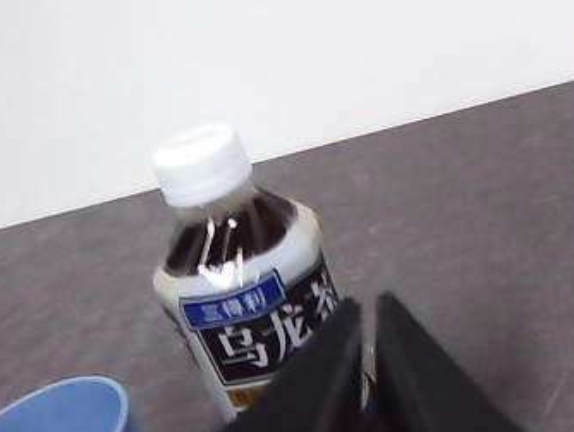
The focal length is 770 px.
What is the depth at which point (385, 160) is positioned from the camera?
69.8cm

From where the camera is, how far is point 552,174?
22.57 inches

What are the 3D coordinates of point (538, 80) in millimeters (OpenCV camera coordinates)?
(238, -128, 708)

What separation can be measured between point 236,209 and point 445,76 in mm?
499

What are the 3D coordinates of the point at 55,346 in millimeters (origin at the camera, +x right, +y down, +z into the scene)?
(-171, 96, 617)

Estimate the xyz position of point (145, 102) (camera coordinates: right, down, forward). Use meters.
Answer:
(-0.140, -0.113, 0.776)

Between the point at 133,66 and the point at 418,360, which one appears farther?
the point at 133,66

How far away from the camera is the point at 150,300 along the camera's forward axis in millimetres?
624

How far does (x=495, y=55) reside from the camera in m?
0.702

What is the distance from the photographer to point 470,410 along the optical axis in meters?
0.087

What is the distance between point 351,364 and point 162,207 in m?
0.691

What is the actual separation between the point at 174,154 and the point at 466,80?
1.686ft

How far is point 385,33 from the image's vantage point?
2.315ft

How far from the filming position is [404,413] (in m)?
0.093

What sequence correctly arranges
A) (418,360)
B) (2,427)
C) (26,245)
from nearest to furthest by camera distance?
(418,360) < (2,427) < (26,245)

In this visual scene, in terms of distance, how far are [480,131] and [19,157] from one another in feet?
1.538

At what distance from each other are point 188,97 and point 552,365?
0.472 metres

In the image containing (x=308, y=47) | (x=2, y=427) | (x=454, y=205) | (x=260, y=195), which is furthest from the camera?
(x=308, y=47)

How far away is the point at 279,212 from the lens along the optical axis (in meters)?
0.273

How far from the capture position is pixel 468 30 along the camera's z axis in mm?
692

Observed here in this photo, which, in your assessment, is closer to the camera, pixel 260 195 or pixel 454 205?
pixel 260 195

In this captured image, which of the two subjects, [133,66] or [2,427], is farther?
[133,66]

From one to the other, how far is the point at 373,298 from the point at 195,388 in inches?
4.97
